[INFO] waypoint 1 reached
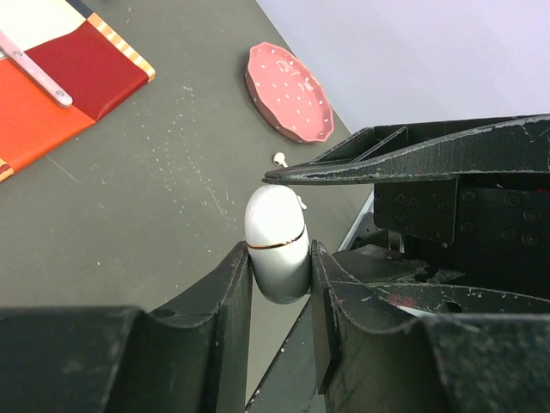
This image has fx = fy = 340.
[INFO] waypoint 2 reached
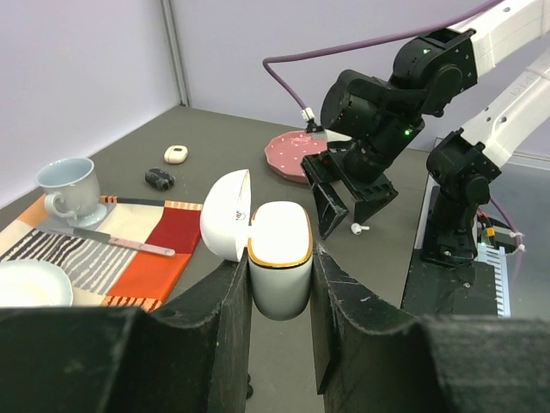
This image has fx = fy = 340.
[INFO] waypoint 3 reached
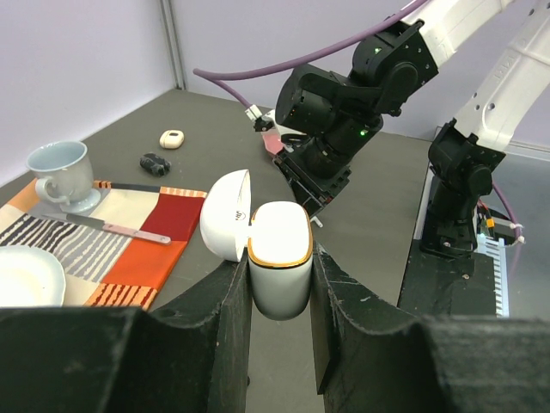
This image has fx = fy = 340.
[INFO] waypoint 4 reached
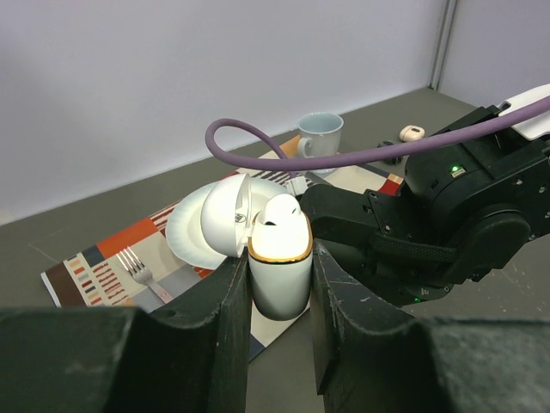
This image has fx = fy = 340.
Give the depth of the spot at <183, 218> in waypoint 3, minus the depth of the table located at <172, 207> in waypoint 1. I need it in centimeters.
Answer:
18.2 centimeters
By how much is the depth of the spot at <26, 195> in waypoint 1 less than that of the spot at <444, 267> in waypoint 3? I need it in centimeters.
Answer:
20.5 centimeters
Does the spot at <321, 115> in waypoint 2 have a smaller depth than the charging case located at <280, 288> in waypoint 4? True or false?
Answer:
false
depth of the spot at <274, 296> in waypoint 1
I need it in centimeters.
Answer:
13.4 centimeters
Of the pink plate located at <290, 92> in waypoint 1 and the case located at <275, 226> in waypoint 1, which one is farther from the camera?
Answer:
the pink plate
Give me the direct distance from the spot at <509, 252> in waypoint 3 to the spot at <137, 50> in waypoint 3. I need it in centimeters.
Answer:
91.1 centimeters
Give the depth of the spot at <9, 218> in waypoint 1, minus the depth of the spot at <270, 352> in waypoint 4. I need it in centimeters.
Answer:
-14.2 centimeters
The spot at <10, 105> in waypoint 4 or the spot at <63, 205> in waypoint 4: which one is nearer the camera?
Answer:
the spot at <10, 105> in waypoint 4
